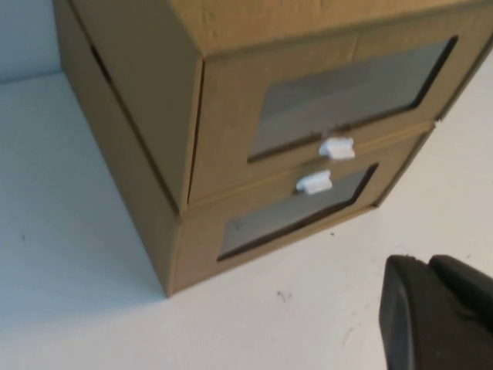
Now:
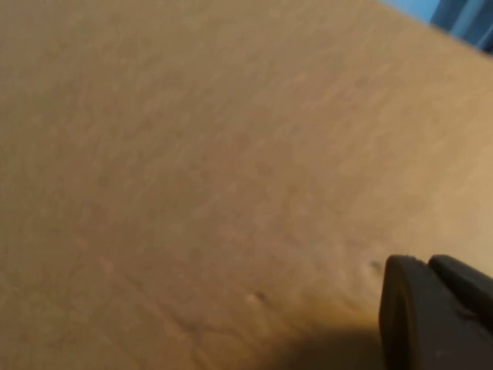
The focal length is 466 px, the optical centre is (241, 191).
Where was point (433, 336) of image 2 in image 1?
on the gripper
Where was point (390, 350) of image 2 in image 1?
on the gripper
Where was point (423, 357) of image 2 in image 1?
on the gripper
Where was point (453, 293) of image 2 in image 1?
on the gripper
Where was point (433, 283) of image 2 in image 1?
on the gripper
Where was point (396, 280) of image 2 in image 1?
on the gripper
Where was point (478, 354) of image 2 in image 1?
on the gripper
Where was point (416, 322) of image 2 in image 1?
on the gripper
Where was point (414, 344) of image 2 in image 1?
on the gripper
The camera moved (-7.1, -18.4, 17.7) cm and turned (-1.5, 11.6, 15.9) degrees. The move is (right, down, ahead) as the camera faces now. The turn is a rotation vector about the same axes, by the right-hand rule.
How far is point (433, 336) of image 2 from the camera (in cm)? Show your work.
In image 1: it moves with the camera, so can't triangulate
Depth by eye ≈ 7.8 cm
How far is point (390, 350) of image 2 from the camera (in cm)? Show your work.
In image 1: it moves with the camera, so can't triangulate
Depth by eye ≈ 10.9 cm
